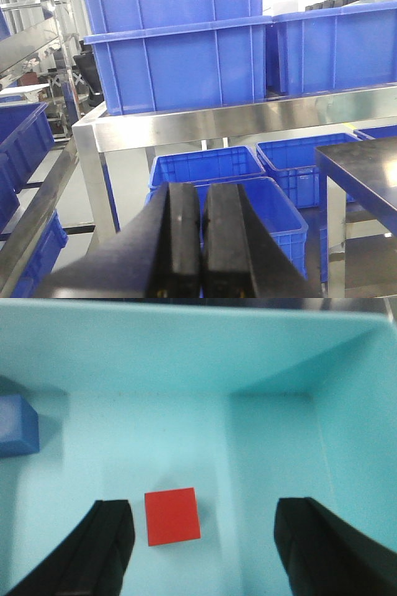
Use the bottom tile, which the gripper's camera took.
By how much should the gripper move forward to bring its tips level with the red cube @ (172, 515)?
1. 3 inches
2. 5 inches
1. 3 inches

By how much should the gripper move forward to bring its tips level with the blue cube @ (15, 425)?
4 inches

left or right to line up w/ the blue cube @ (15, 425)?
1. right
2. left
2. left

